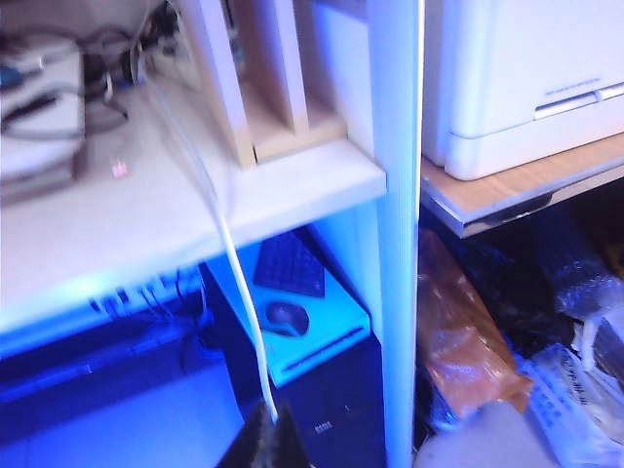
Estimate how far from the lens the point at (x=151, y=445) is. Report lengths in centimeters. A rough figure will do. Answer: around 103 centimeters
What is the direct line distance between the point at (x=151, y=445) and the point at (x=97, y=130)? Report lengths in centimeters. A rough figure will do. Answer: around 78 centimeters
Of the two, the point at (x=567, y=307) and the point at (x=24, y=335), which one is farther back? Answer: the point at (x=24, y=335)
